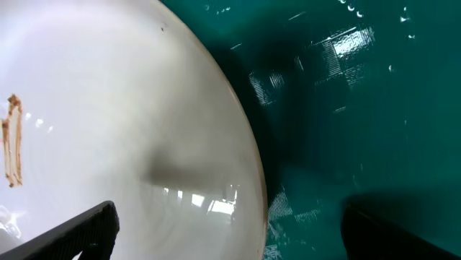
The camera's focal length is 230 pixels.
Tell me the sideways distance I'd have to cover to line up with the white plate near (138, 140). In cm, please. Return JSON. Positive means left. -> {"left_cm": 4}
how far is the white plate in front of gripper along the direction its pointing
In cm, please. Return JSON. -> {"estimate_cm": 3}
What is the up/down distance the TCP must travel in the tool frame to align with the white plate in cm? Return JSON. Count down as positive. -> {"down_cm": -2}
